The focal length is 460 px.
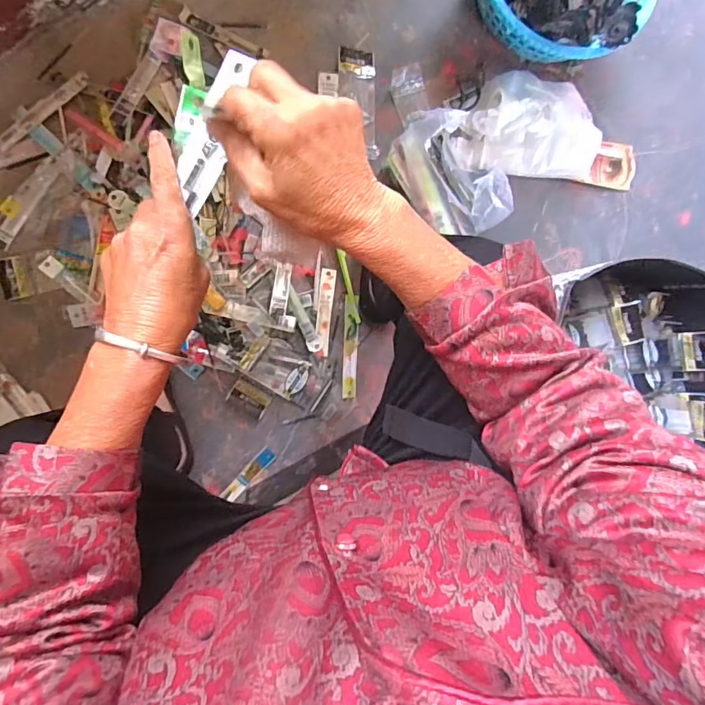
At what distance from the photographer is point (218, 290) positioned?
72.2cm

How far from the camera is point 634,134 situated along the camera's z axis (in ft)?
2.923

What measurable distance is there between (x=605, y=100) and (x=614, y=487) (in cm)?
90.8

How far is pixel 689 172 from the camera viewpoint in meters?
0.908

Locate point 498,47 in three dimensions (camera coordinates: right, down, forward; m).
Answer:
(0.270, -0.569, 0.821)

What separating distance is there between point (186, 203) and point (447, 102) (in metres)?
0.682

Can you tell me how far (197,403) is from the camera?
74.3 centimetres

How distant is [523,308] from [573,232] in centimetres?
67.0

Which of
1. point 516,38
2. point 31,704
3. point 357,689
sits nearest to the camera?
point 357,689

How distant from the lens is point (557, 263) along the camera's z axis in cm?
87.4

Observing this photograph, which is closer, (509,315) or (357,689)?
(357,689)

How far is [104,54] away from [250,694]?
0.896 meters

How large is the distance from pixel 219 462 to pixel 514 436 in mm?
566

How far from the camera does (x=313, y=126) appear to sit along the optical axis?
0.239 m

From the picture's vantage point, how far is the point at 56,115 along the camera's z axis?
0.676m

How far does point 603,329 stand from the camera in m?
0.785

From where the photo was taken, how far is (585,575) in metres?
0.197

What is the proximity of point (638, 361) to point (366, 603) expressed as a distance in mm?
771

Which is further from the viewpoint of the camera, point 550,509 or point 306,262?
point 306,262

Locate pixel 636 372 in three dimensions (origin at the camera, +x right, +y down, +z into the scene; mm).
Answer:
(473, 27, 809)

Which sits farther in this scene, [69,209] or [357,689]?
[69,209]

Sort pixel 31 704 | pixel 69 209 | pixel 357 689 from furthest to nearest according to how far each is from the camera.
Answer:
pixel 69 209
pixel 31 704
pixel 357 689

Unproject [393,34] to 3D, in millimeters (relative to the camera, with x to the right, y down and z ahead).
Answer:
(74, -574, 785)
